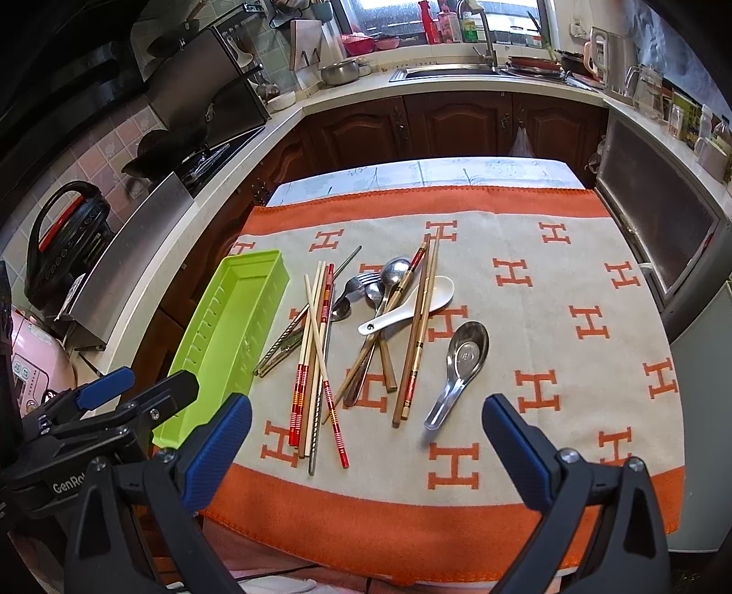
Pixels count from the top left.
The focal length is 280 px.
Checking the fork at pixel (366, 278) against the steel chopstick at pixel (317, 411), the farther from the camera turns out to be the fork.
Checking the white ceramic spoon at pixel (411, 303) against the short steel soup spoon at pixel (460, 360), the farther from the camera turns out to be the white ceramic spoon.
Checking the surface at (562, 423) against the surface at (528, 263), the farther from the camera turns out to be the surface at (528, 263).
